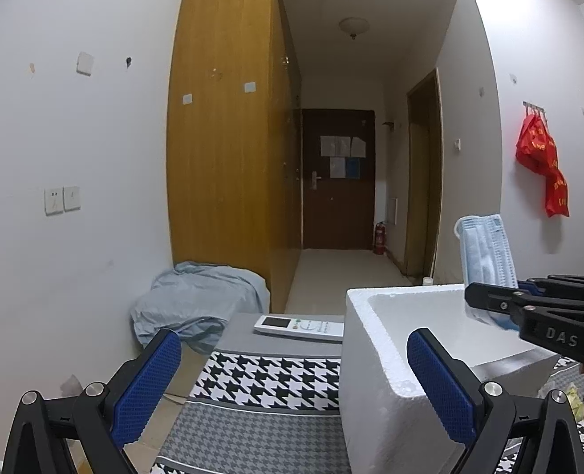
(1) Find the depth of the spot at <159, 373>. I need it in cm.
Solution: Approx. 8.5 centimeters
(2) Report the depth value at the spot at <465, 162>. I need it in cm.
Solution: Approx. 154.5 centimeters
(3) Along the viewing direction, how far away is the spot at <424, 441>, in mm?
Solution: Approx. 139 millimeters
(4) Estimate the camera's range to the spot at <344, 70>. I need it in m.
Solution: Approx. 3.252 meters
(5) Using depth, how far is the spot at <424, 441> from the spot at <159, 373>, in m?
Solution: Approx. 0.183 meters
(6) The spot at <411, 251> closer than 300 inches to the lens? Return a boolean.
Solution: True
